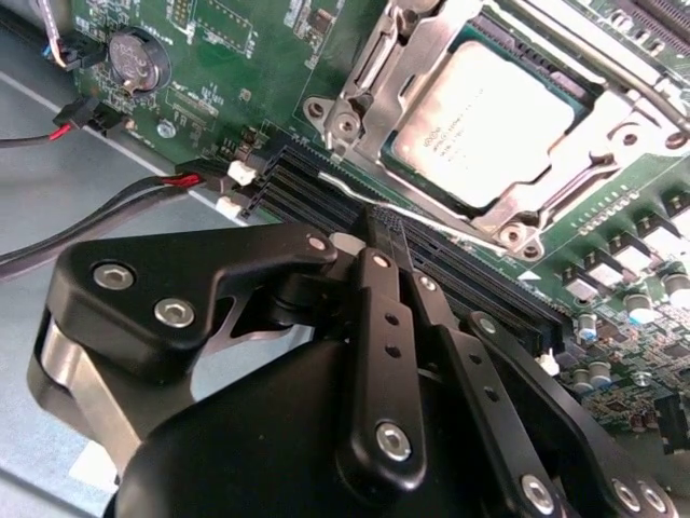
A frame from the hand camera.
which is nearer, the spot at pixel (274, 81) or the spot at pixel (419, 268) the spot at pixel (274, 81)
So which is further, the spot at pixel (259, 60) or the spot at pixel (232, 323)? the spot at pixel (259, 60)
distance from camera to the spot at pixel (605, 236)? 146 mm
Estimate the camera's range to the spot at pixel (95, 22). 155 mm
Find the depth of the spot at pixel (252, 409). 66 mm
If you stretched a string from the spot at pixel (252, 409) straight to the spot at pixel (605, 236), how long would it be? 135 mm
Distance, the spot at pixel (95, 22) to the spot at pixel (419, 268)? 155 mm
